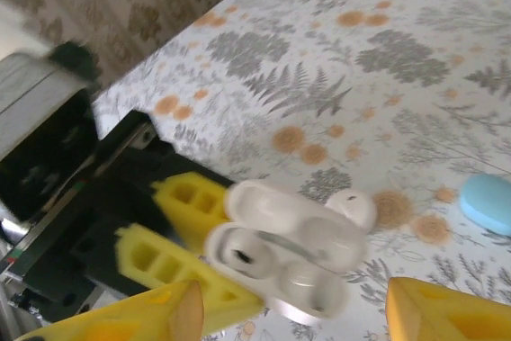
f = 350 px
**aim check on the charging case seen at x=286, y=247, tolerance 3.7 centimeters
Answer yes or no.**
yes

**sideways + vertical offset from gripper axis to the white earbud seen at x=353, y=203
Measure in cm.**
Move the gripper 5.8 centimeters to the right and 10.0 centimeters down.

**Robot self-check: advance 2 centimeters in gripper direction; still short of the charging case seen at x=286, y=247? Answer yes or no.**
yes

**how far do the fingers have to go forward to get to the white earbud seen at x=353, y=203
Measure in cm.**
About 20.8 centimeters along the axis.

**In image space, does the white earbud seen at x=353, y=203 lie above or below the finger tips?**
The white earbud seen at x=353, y=203 appears above the finger tips in the photo.

